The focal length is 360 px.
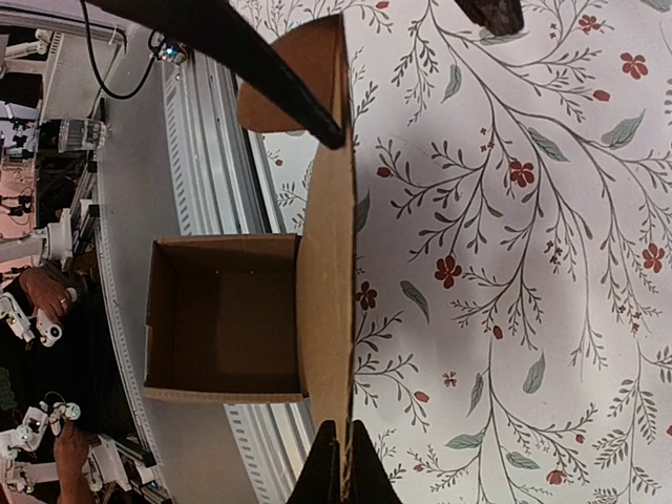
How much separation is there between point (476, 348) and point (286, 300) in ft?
0.473

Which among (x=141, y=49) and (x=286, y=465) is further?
(x=141, y=49)

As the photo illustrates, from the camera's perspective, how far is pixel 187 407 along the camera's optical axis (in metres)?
0.438

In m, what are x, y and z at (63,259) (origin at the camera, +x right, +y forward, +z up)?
(-0.781, 0.816, -0.027)

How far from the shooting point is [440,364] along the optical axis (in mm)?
216

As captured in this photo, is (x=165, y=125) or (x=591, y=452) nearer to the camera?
(x=591, y=452)

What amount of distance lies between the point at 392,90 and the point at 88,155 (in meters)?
0.842

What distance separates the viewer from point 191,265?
0.255 meters

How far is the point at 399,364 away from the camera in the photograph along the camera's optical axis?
0.234 metres

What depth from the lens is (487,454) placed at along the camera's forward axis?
194 mm

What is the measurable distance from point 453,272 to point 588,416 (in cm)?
12.3

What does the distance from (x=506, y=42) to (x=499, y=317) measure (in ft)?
0.544

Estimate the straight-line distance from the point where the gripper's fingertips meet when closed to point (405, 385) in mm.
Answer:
151

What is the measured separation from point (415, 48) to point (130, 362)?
675 millimetres

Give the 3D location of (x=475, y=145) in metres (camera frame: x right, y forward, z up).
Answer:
(0.081, 0.196, 0.062)

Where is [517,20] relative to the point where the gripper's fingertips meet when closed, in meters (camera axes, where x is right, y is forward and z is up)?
(0.044, -0.024, 0.110)

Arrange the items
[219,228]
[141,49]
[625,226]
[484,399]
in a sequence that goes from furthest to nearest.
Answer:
[141,49] → [219,228] → [484,399] → [625,226]

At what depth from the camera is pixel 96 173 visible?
0.685m

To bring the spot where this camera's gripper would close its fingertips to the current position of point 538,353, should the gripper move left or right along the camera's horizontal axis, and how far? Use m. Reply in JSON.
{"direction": "right", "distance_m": 0.113}

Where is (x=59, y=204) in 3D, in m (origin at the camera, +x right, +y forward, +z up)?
(-2.450, 2.483, 0.405)

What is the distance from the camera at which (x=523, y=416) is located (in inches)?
7.12

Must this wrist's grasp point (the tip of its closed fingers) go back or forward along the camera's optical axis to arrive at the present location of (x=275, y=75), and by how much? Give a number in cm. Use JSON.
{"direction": "back", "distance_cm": 2.8}

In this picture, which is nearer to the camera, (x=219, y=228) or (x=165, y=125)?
(x=219, y=228)

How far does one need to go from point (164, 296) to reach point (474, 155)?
227mm

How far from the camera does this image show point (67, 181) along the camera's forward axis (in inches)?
100.18

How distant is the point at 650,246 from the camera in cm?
13.6

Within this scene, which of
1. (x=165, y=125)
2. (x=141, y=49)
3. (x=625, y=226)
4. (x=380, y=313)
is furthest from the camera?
(x=141, y=49)
